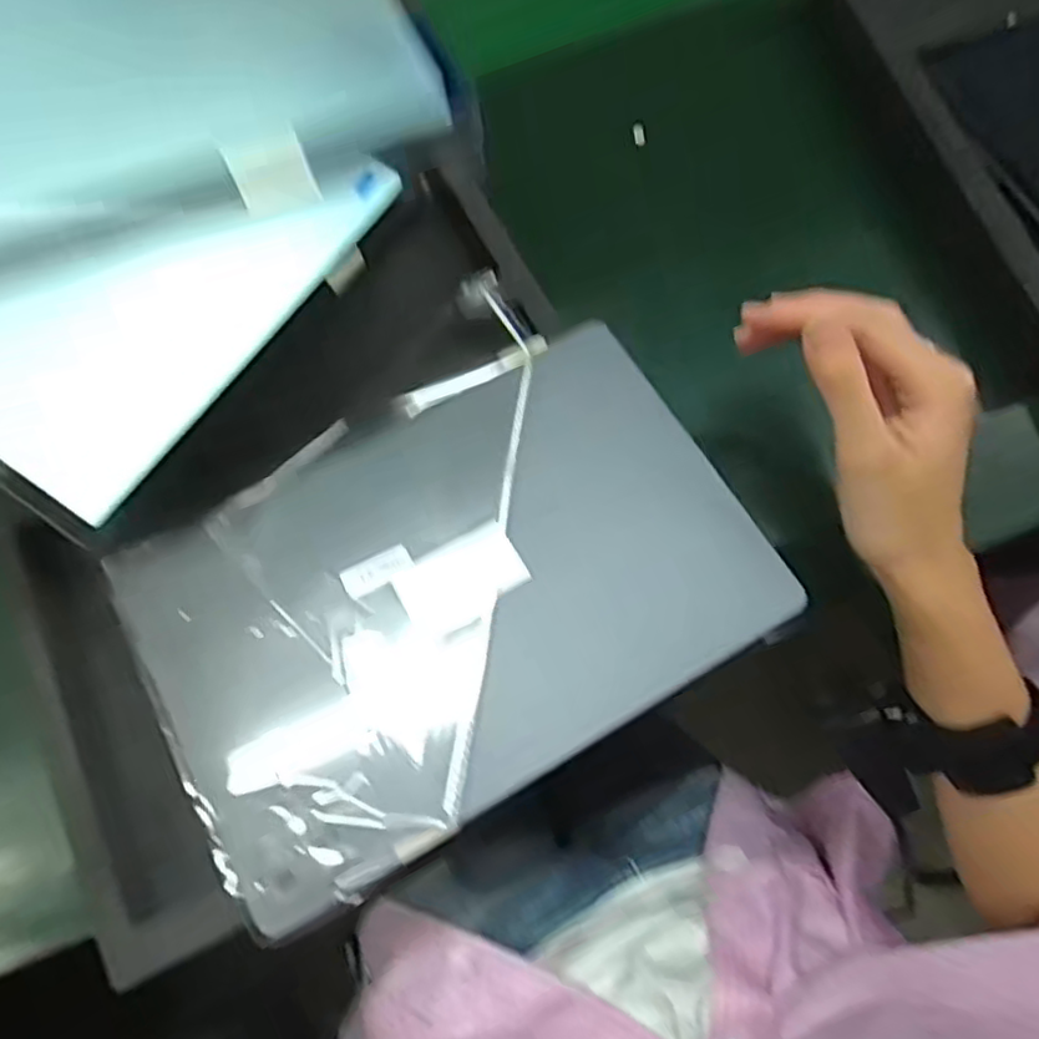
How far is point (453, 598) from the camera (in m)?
0.328
